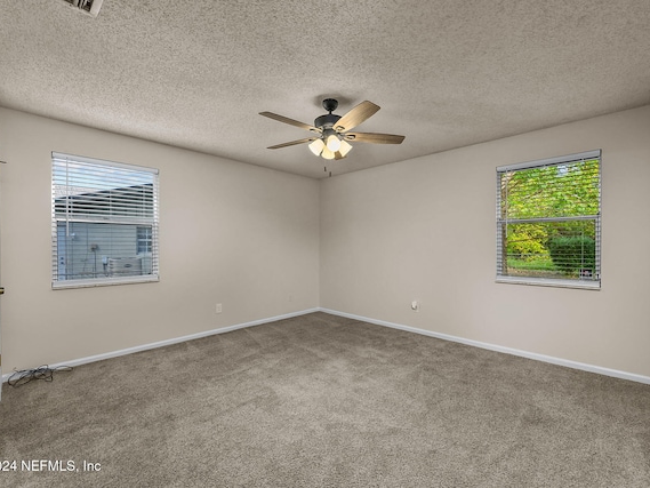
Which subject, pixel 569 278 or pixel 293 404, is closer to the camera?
pixel 293 404

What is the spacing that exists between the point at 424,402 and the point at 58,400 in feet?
9.55

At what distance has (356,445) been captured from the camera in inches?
78.9

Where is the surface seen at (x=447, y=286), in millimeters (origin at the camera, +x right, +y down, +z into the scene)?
(1613, 557, 4143)

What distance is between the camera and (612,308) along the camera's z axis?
2.91 m

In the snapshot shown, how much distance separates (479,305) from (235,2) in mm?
3750

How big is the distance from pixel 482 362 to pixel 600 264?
4.88 ft

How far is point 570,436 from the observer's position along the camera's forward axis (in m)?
2.02

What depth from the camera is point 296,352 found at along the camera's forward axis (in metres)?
3.73

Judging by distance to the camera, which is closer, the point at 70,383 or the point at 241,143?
the point at 70,383

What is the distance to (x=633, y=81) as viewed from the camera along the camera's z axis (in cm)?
234

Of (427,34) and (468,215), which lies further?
(468,215)

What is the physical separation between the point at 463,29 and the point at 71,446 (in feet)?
11.4

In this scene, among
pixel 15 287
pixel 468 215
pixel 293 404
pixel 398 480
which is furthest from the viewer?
pixel 468 215

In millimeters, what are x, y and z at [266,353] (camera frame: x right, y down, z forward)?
(-655, 1253, 3703)

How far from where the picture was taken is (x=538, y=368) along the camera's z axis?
123 inches

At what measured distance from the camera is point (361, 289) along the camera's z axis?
205 inches

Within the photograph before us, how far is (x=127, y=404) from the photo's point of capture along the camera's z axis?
2596 millimetres

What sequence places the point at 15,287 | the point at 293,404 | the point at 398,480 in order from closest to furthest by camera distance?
the point at 398,480 < the point at 293,404 < the point at 15,287

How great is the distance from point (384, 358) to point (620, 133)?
10.4ft

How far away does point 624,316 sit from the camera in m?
2.85

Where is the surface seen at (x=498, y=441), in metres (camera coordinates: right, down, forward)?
(1.11, 1.26, 1.99)

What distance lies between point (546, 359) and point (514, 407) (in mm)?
1266
